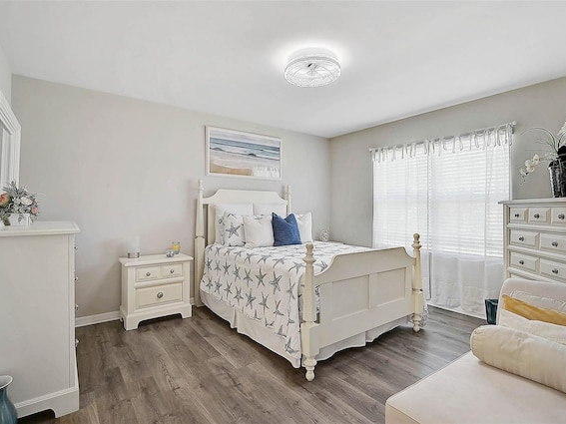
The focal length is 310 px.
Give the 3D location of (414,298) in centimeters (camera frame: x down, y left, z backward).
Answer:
(84, -128, -296)

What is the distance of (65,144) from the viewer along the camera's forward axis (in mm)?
3046

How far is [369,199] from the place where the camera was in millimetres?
4544

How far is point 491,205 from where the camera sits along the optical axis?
3.25 meters

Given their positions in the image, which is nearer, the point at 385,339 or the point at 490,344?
the point at 490,344

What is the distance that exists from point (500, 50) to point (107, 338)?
410 cm

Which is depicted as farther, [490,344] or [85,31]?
[85,31]

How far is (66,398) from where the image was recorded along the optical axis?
178cm

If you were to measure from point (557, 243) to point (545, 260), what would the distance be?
0.61 feet

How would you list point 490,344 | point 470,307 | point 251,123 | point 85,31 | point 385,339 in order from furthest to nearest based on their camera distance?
1. point 251,123
2. point 470,307
3. point 385,339
4. point 85,31
5. point 490,344

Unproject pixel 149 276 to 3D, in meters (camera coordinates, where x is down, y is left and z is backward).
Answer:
(0.67, 1.37, -3.16)

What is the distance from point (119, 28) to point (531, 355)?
114 inches

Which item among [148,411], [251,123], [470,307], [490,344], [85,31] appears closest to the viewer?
[490,344]

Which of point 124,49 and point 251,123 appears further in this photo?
point 251,123

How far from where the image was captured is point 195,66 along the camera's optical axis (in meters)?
2.62

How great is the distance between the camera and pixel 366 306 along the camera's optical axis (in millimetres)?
2525

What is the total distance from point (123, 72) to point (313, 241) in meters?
2.89

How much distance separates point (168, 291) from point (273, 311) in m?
1.42

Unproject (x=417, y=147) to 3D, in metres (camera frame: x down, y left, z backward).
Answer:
(-0.83, -1.72, -3.90)

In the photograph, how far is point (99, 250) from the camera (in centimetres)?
321

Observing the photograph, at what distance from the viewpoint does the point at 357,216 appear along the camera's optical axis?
15.5ft

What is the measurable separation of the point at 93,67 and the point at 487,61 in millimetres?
3337

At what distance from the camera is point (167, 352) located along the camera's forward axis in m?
2.55
